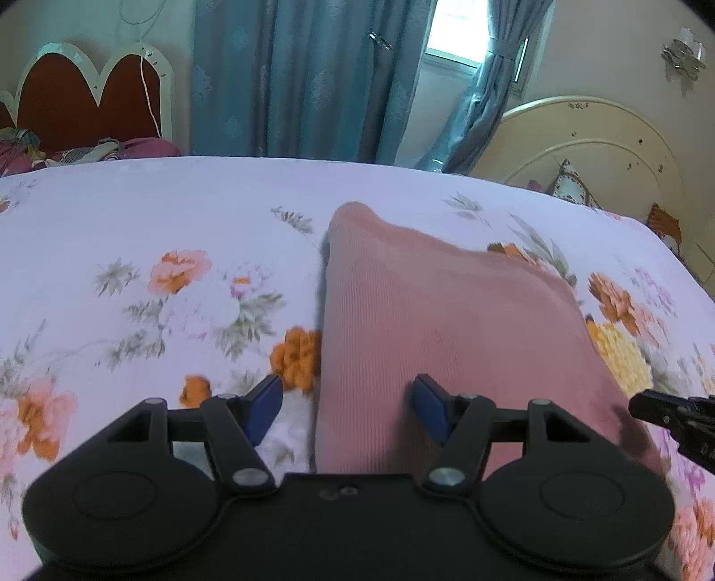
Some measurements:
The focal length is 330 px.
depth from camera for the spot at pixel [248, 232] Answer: Approx. 30.9 centimeters.
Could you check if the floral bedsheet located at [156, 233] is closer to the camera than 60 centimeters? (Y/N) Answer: Y.
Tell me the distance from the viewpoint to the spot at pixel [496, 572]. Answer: Approx. 3.5 centimeters.
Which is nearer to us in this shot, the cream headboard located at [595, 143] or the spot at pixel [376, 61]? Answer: The spot at pixel [376, 61].
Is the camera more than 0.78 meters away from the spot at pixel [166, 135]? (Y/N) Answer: Y.
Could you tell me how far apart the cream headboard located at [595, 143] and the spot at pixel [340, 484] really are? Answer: Approx. 172.4 centimeters.
